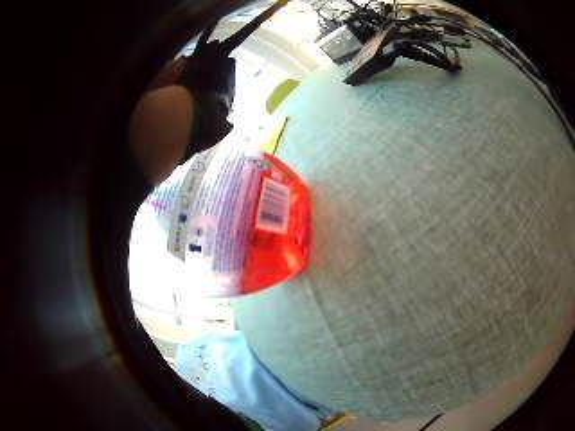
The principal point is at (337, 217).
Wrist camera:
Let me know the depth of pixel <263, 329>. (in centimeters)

13.0

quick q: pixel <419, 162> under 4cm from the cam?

no

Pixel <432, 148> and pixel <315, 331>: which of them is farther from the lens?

pixel <315, 331>

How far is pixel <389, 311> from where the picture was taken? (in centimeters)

6.3

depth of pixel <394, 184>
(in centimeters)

8.1

